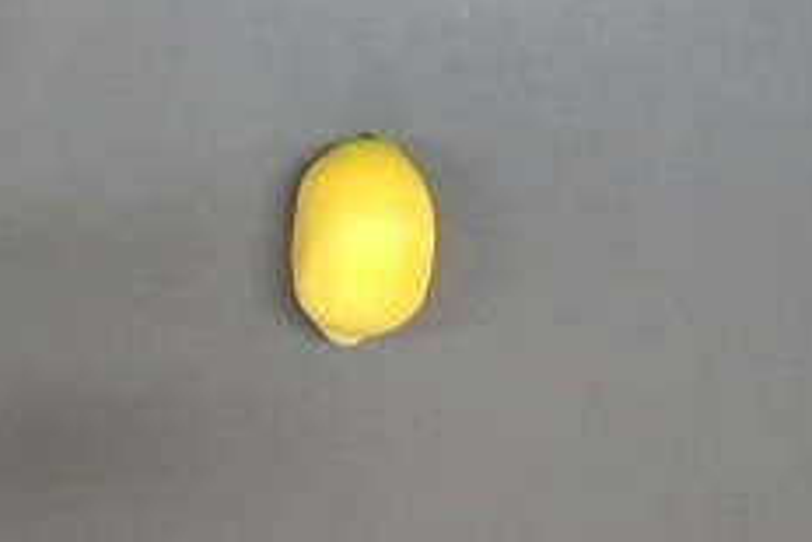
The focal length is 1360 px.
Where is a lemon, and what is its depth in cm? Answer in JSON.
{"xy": [362, 250], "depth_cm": 55.9}
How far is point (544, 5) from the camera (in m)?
0.609
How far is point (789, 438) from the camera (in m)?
0.637
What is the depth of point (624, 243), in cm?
62.4
